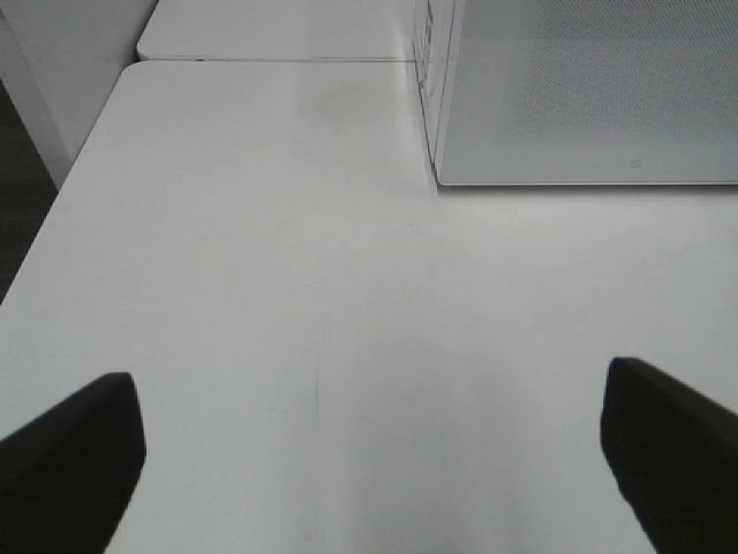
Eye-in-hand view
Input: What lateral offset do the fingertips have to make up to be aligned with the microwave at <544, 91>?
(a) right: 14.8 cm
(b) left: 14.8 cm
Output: (a) right: 14.8 cm
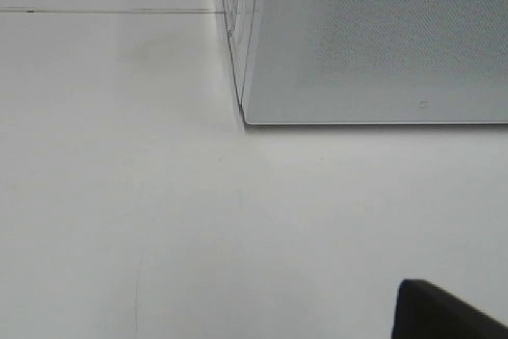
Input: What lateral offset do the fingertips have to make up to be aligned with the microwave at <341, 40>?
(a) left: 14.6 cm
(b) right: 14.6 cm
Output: (b) right: 14.6 cm
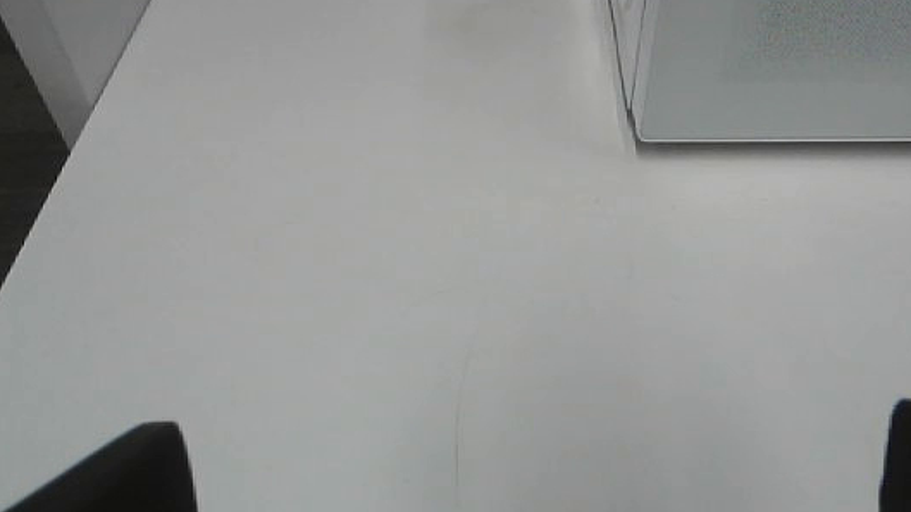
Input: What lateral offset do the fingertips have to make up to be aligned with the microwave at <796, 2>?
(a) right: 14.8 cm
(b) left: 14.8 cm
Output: (a) right: 14.8 cm
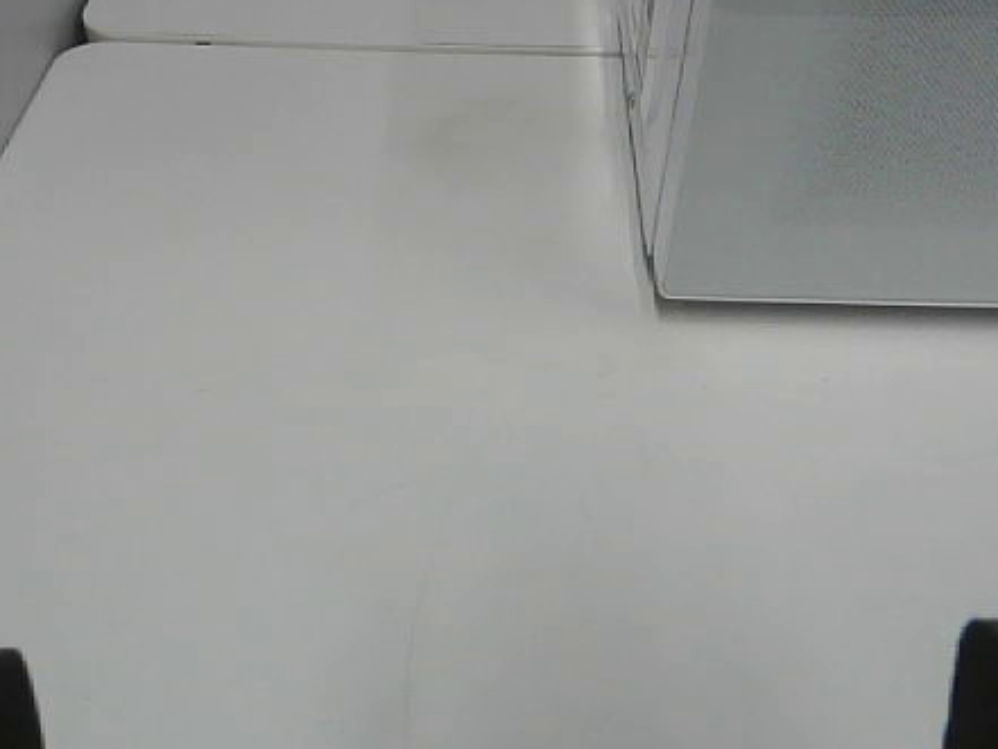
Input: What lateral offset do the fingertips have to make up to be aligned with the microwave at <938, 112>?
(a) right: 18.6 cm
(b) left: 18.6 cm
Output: (a) right: 18.6 cm
